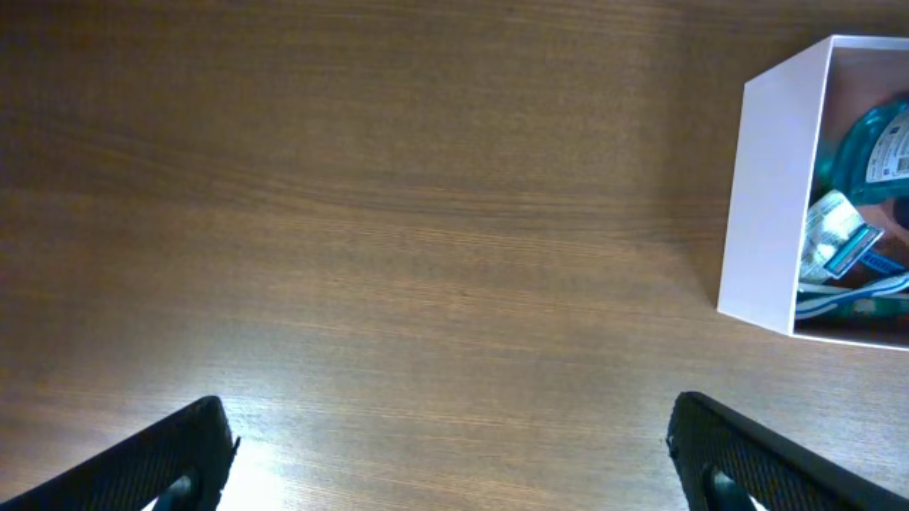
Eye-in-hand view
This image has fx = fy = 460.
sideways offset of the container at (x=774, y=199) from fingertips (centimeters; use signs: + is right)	22
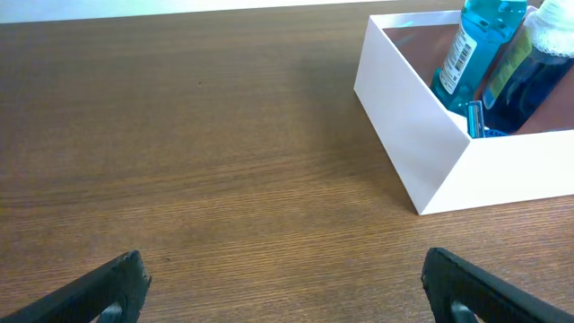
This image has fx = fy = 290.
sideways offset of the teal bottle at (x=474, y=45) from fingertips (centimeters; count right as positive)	17
